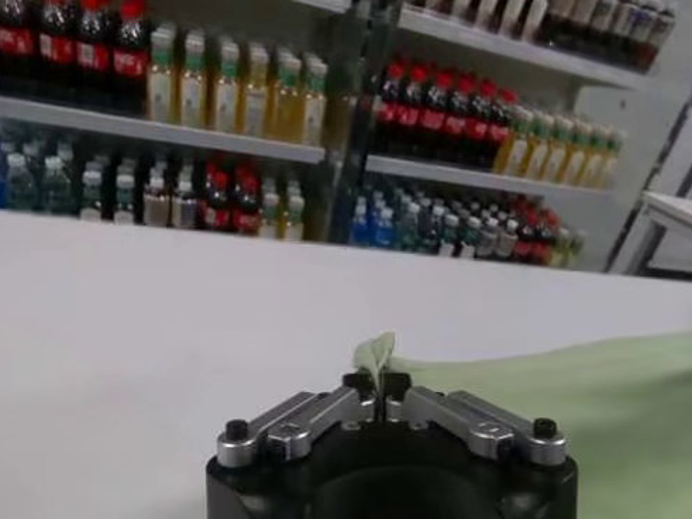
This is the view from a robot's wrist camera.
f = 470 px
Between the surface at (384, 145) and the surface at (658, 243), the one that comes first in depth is the surface at (384, 145).
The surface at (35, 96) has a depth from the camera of 100.7 centimetres.
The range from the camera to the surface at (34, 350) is 30.5 centimetres.
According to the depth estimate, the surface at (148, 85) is 106.0 centimetres from the camera.
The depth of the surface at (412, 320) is 44.4 centimetres.
